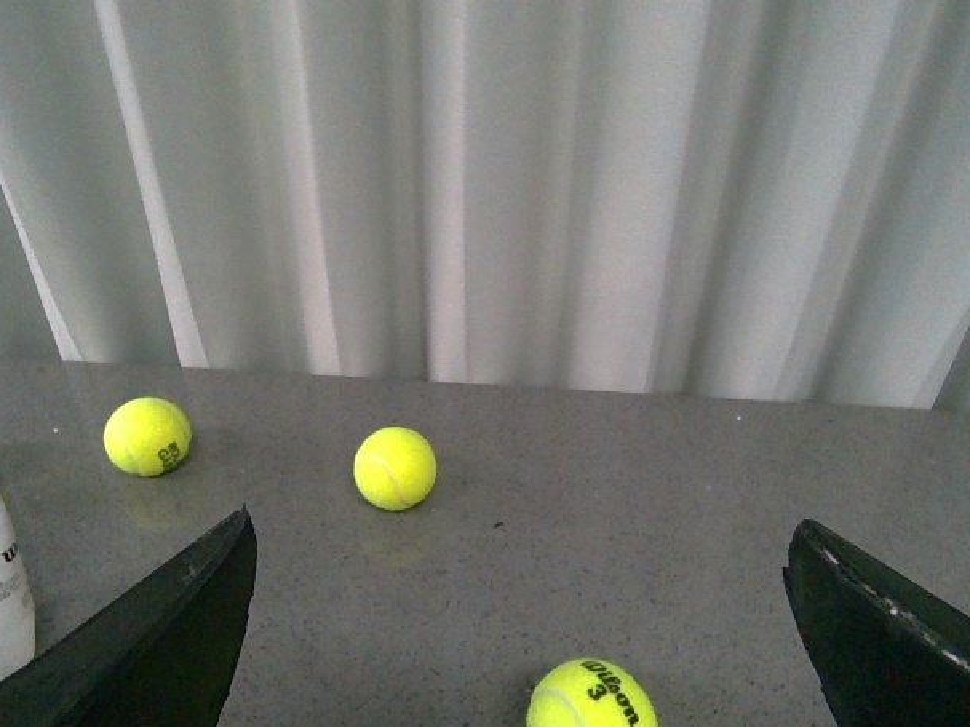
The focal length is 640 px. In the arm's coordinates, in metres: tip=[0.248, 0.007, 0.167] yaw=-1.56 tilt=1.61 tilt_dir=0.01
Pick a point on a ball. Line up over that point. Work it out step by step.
Ball: pixel (592, 718)
Spot straight below the gripper: below the image
Gap right in the image ≈ 0.049 m
Gap up in the image ≈ 0.115 m
Image right, in the arm's axes = (cos(yaw), sin(yaw)) = (cos(-1.56), sin(-1.56)) = (0.011, -1.000)
Image up, in the arm's axes = (-sin(yaw), cos(yaw)) = (1.000, 0.011)
Move = gap right × image right + gap up × image up = 0.049 × (0.011, -1.000) + 0.115 × (1.000, 0.011) = (0.116, -0.048) m
New position = tip + move = (0.248, 0.007) + (0.116, -0.048) = (0.364, -0.041) m
Distance to move = √(0.116² + (-0.048)²) = 0.126 m
Lined up already (within 0.02 m)? 0.126 ≥ 0.02, so no
